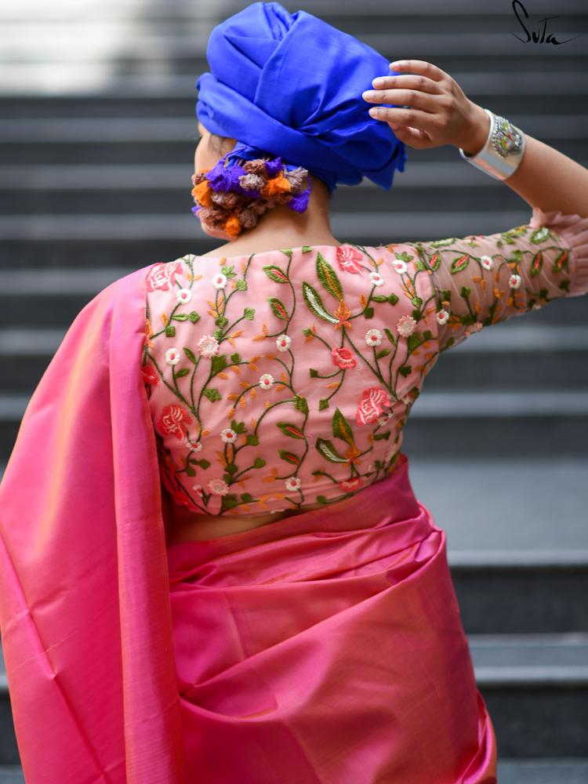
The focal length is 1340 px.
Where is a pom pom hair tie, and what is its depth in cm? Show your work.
Pixel: (248, 190)
Endpoints: (194, 201), (309, 179)
Span in pixels = √((309 − 194)² + (201 − 179)²) = 117 px
Physical span ≈ 11.7 cm
Depth = focal length × physical span / span in pixels = 1340 × 11.7 / 117 = 134.0 cm
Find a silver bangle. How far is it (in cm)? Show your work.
Pixel: (499, 149)
Endpoints: (490, 176), (509, 122)
Span in pixels = √((509 − 490)² + (176 − 122)²) = 57 px
Physical span ≈ 6.1 cm
Depth = focal length × physical span / span in pixels = 1340 × 6.1 / 57 = 143.4 cm
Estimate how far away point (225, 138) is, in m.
1.37
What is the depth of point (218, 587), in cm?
140.5
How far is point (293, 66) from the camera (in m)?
1.31
